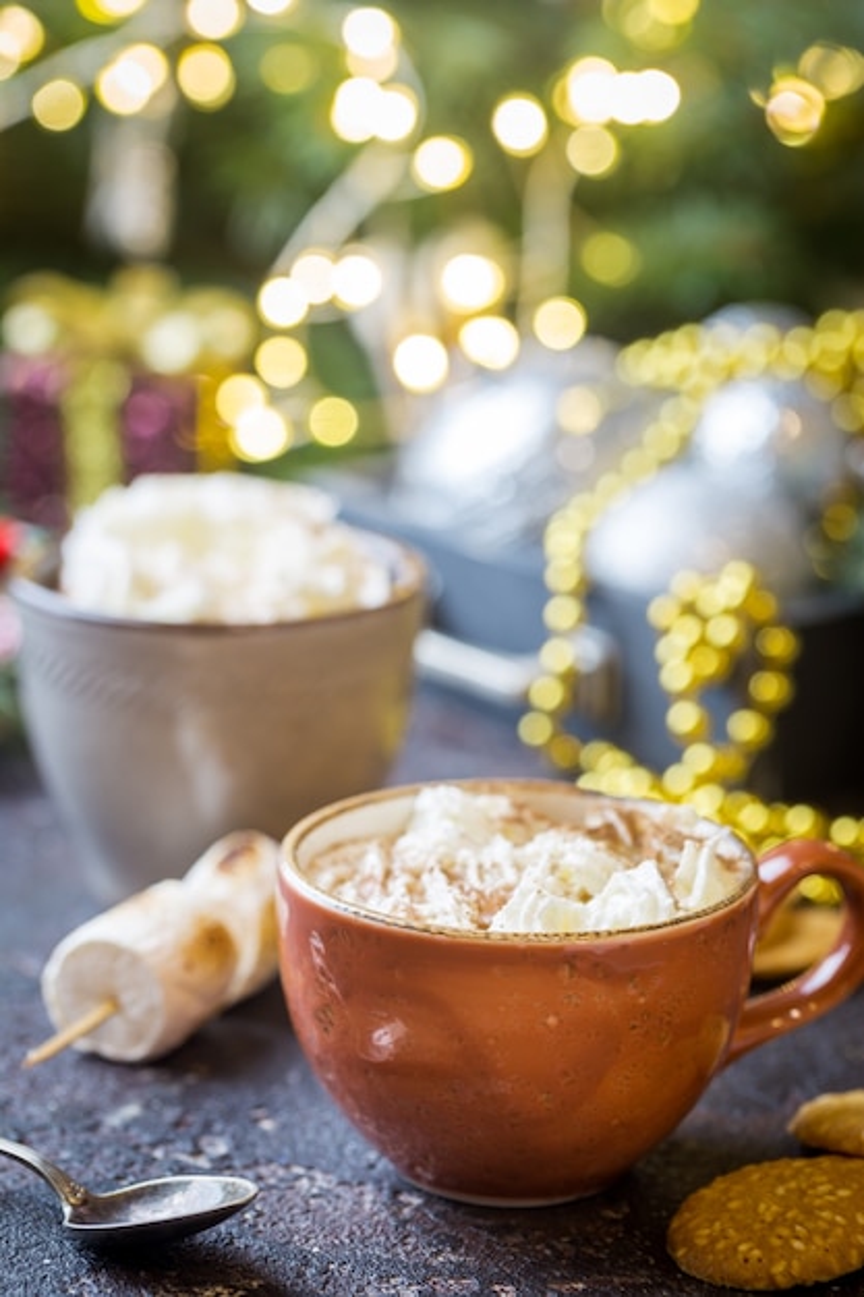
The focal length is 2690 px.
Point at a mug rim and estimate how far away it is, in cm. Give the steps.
Position in the image: (498, 937)
Edge pixels: (282, 858), (755, 879)
Size in the image = √((755 - 282)² + (879 - 858)²) = 473 px
True size ≈ 9.2 cm
Depth = focal length · true size / size in the image = 2690 · 9.2 / 473 = 52.3 cm
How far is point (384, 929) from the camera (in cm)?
50.3
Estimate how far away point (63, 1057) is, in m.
0.589
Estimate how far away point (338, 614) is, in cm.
63.7
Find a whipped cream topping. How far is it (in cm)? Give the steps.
Position in the image: (535, 865)
Edge pixels: (311, 869), (746, 869)
Size in the image = 746 - 311 = 435 px
True size ≈ 8.6 cm
Depth = focal length · true size / size in the image = 2690 · 8.6 / 435 = 53.2 cm
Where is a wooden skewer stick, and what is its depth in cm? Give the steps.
Position in the image: (73, 1032)
Edge pixels: (23, 1065), (117, 1003)
Size in the image = √((117 - 23)² + (1065 - 1003)²) = 113 px
True size ≈ 2.4 cm
Depth = focal length · true size / size in the image = 2690 · 2.4 / 113 = 57.1 cm
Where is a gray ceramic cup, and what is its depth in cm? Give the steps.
Position in the image: (210, 719)
Edge pixels: (36, 761), (413, 670)
Size in the image = √((413 - 36)² + (761 - 670)²) = 388 px
True size ≈ 9.3 cm
Depth = focal length · true size / size in the image = 2690 · 9.3 / 388 = 64.5 cm
